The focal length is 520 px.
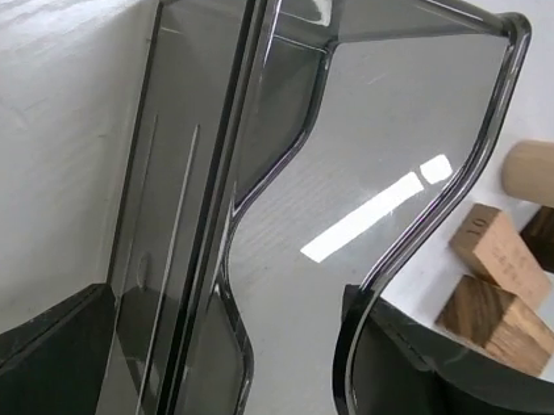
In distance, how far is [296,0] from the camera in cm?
14.0

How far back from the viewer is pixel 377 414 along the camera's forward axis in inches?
4.28

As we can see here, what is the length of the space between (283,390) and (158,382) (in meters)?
0.12

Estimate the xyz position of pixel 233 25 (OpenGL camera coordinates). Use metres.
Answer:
(-0.009, 0.035, -0.102)

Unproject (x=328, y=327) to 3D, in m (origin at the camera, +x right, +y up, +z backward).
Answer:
(0.022, -0.052, -0.220)

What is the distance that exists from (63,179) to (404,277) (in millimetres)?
156

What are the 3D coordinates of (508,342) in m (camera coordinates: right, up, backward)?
(0.109, -0.064, -0.245)

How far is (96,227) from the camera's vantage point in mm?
155

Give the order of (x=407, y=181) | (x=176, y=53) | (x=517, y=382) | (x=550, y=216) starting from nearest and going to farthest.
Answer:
1. (x=517, y=382)
2. (x=176, y=53)
3. (x=407, y=181)
4. (x=550, y=216)

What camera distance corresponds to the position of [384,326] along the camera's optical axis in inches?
4.23

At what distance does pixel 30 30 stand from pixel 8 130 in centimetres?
2.7

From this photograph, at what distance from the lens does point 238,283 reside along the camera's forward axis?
190 mm

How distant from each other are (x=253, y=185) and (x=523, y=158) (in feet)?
0.47

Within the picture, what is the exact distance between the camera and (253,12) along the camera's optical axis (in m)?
0.10

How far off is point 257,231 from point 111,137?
6.3 cm

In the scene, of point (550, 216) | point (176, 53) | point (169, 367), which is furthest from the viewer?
point (550, 216)

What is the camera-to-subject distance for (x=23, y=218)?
0.468ft

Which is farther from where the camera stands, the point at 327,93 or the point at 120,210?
the point at 327,93

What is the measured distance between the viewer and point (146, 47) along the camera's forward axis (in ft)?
0.50

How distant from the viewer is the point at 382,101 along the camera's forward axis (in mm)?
205

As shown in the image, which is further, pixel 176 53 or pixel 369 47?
pixel 369 47

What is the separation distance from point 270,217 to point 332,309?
56 millimetres

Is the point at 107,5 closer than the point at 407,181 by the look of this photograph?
Yes
